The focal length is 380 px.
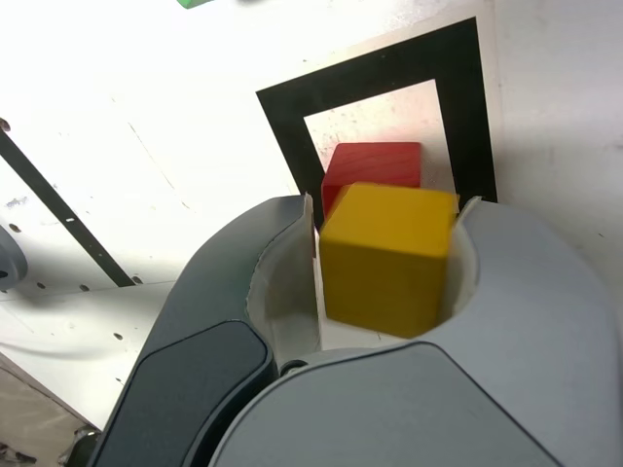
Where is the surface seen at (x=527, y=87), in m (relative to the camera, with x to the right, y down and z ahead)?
(0.089, -0.060, 0.153)

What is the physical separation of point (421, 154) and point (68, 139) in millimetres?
204

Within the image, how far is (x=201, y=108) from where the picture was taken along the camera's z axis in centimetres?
19.3

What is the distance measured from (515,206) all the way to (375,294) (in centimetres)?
11.2

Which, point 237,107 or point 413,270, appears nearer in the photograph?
point 413,270

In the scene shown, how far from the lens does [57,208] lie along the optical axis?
26.9 centimetres

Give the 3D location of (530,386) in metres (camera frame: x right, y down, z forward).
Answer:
(0.032, 0.022, 0.055)

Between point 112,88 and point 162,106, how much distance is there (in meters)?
0.028

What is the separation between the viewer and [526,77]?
151mm

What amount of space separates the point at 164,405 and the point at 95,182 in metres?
0.222

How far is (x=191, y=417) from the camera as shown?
60 mm

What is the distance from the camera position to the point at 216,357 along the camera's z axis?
0.069 metres

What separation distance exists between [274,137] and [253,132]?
12 mm

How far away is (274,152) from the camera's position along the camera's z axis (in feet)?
0.653

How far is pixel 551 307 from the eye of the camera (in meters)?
0.066

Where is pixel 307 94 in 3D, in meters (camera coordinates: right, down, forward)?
(-0.001, -0.065, 0.176)

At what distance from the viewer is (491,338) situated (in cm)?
6.2

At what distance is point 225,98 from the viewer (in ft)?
0.613

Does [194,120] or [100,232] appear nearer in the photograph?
[194,120]

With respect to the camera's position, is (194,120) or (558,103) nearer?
(558,103)

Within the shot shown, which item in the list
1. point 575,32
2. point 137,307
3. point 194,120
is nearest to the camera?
point 575,32

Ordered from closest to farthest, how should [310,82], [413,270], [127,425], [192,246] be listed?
[127,425], [413,270], [310,82], [192,246]

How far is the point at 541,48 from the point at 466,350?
138 mm
